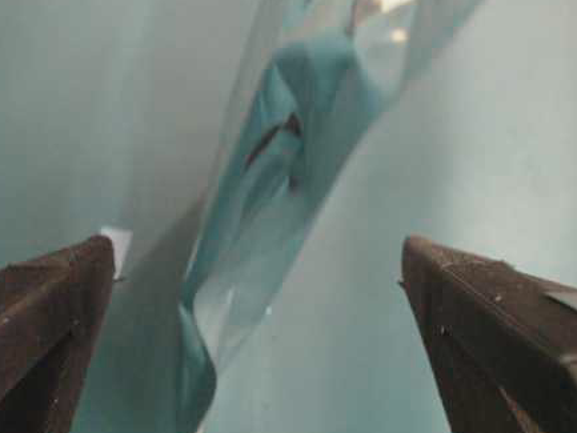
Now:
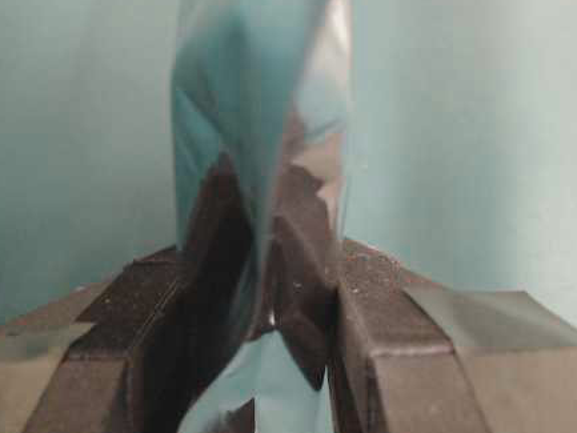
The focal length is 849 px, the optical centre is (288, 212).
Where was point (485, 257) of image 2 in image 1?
[425, 227]
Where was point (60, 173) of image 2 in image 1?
[98, 139]
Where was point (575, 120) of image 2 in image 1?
[505, 128]
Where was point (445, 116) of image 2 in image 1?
[403, 117]
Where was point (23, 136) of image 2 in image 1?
[69, 109]
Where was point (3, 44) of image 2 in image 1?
[54, 35]
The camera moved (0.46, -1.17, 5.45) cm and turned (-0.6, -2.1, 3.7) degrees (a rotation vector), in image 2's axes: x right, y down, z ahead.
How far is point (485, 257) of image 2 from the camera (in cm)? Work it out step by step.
Same point in image 1: (425, 227)
Lens distortion: small
Corrected for the turn = (425, 227) rotated by (0.6, 2.1, -3.7) degrees = (458, 208)
Disparity in y = 208 - 257 = -49 px
Pixels from centre = 208 - 212 = -4 px
Depth = (focal length * move down - pixels from centre * move ahead) / disparity = (849 * (-1.17) - (-4) * 5.45) / (-49) = (-993.33 - (-21.8)) / (-49) = -971.53 / (-49) = 19.8 cm
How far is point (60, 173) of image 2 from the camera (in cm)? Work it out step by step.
Same point in image 1: (98, 139)
Lens distortion: small
Corrected for the turn = (98, 139) rotated by (0.6, 2.1, -3.7) degrees = (126, 142)
Disparity in x = 126 - 60 = 66 px
Pixels from centre = 126 - 288 = -162 px
Depth = (focal length * move right - pixels from centre * move ahead) / disparity = (849 * 0.46 - (-162) * 5.45) / 66 = (390.54 - (-882.9)) / 66 = 1273.44 / 66 = 19.3 cm
